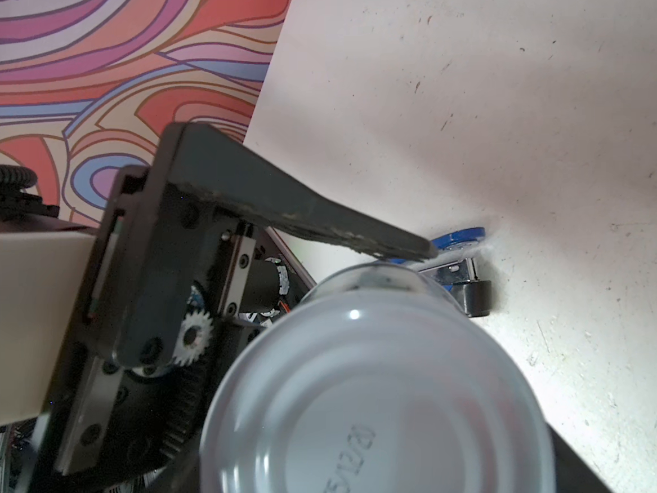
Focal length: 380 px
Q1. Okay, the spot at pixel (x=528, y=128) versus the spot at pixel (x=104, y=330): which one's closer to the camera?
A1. the spot at pixel (x=104, y=330)

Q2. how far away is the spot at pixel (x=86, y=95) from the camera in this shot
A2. about 22.9 inches

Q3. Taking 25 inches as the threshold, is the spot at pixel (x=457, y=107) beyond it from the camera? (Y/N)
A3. N

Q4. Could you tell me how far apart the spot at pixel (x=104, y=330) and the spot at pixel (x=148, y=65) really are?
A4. about 23.3 inches

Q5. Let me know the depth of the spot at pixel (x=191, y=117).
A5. about 26.1 inches

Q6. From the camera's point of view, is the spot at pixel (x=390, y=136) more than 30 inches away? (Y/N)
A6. N

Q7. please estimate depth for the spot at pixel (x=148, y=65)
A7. about 23.6 inches

